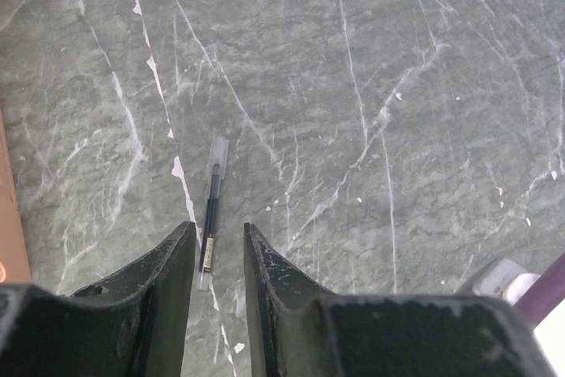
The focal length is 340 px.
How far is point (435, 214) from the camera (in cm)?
34.0
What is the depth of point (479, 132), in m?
0.382
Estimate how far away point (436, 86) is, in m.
0.396
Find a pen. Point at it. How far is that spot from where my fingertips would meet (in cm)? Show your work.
Where the fingertips would meet: at (219, 230), depth ~ 14.9 cm
Pen: at (219, 147), depth ~ 32.5 cm
Forward = object depth - fingertip depth = 32.5 - 14.9 = 17.6 cm
Right of the fingertips ~ -0.8 cm
Down from the fingertips ~ -5.9 cm
Straight-line distance = sqrt(forward**2 + right**2 + down**2) = sqrt(17.6**2 + (-0.8)**2 + (-5.9)**2) = 18.6 cm
